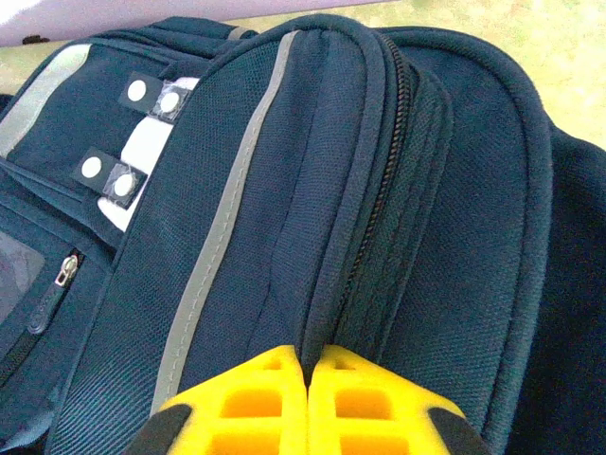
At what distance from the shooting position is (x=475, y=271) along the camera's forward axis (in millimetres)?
93

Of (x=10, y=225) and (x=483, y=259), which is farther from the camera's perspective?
(x=10, y=225)

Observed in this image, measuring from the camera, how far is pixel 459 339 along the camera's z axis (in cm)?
8.9

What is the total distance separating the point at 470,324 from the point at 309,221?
0.152 ft

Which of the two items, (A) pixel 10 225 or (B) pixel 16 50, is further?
(B) pixel 16 50

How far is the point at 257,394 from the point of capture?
0.232 feet

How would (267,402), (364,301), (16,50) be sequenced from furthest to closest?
1. (16,50)
2. (364,301)
3. (267,402)

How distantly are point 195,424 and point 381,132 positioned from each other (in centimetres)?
7.1

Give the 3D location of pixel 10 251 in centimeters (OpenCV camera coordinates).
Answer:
(-19.2, 1.6, 24.2)

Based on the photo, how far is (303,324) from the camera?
8.5 cm

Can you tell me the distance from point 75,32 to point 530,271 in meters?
0.468

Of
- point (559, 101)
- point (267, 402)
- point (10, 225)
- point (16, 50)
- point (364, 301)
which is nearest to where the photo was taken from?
point (267, 402)

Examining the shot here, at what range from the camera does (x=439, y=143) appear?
99 millimetres

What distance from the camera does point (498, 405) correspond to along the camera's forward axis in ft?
0.266

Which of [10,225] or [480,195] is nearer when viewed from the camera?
[480,195]

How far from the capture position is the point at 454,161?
10.3 centimetres

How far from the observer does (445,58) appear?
11.2cm

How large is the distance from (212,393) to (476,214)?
0.253 ft

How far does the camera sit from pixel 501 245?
0.302ft

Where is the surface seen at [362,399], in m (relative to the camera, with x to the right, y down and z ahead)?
(0.011, 0.033, 0.071)

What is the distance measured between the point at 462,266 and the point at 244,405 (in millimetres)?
62

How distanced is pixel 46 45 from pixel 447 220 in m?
0.443

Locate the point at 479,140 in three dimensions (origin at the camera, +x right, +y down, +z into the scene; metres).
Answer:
(0.049, -0.024, 0.102)
